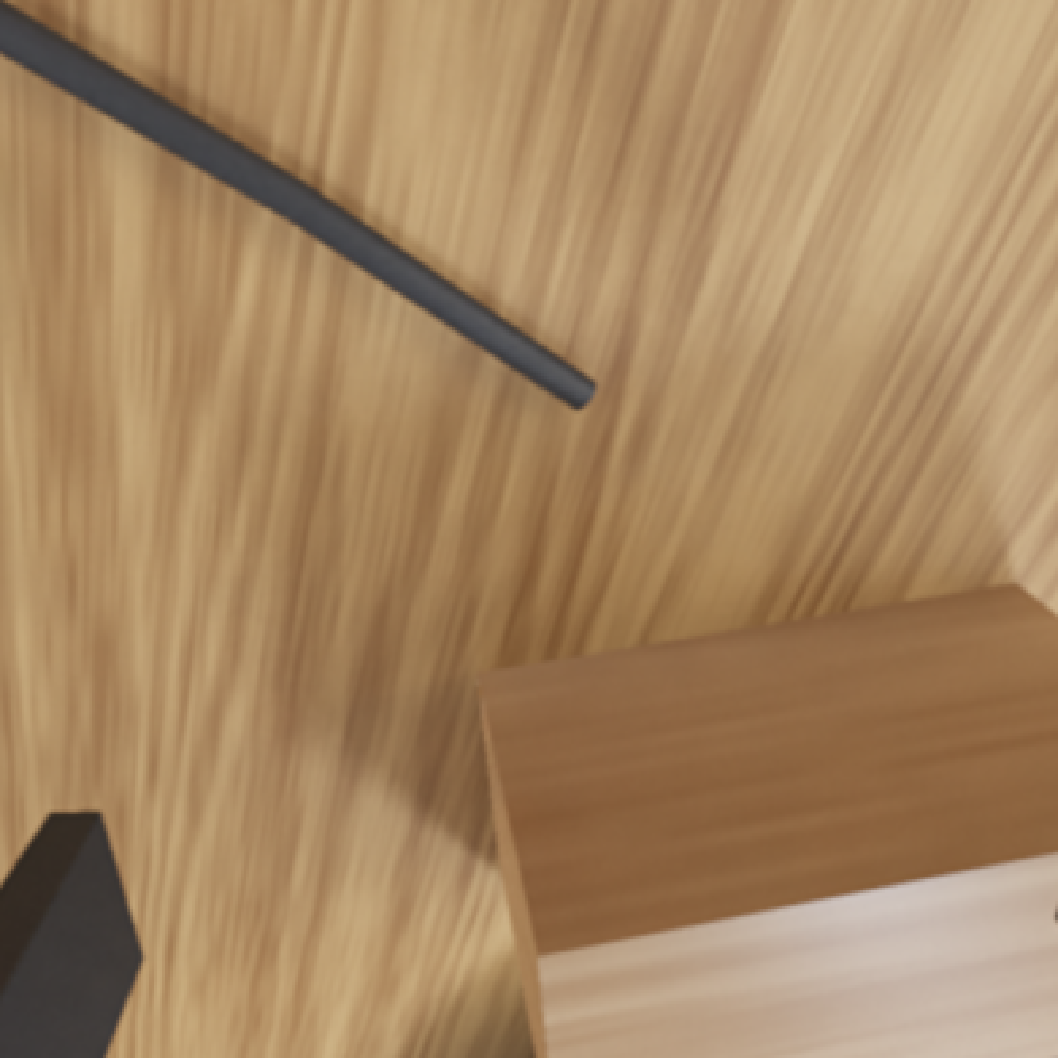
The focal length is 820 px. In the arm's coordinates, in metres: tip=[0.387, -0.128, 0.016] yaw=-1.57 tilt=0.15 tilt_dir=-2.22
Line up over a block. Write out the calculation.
Block: at (815, 859)
Spot straight below the gripper: (521, 609)
Offset right in the picture ≈ 0.026 m
Offset up in the picture ≈ -0.009 m
Picture right, in the arm's axes = (cos(yaw), sin(yaw)) = (cos(-1.57), sin(-1.57)) = (0.001, -1.000)
Picture up, in the arm's axes = (-sin(yaw), cos(yaw)) = (1.000, 0.001)
Move = offset right · picture right + offset up · picture up = 0.026 · (0.001, -1.000) + (-0.009) · (1.000, 0.001) = (-0.009, -0.026) m
Goal = tip + move = (0.387, -0.128) + (-0.009, -0.026) = (0.378, -0.154) m
Length of the move = √((-0.009)² + (-0.026)²) = 0.028 m
Lined up before the move (within 0.02 m)? 0.028 ≥ 0.02, so no
